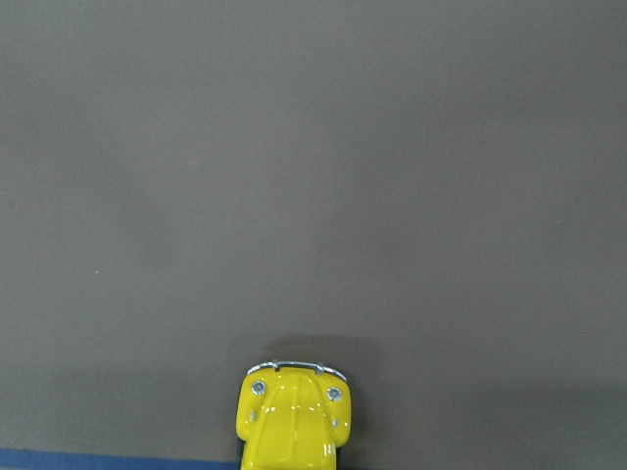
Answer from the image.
> How far is point <445, 252> from me, looking through this camera? Use inches. Round it. Just the number.
8
> Tell me the distance from the viewpoint to point <144, 271>. Use inches. Round it. Just the number.
8
> I'd like the distance from the camera to point <123, 123>. Use inches. Round it. Just the number.
7
> the camera and point <432, 59> less than 5 inches apart? Answer yes or no.
no
> how far away is point <123, 123> from point <293, 337>
Use inches. Round it. Just the number.
4
> What's the as-the-crow-flies distance from point <445, 252> to point <623, 191>? Use inches. Round it. Just the number.
3
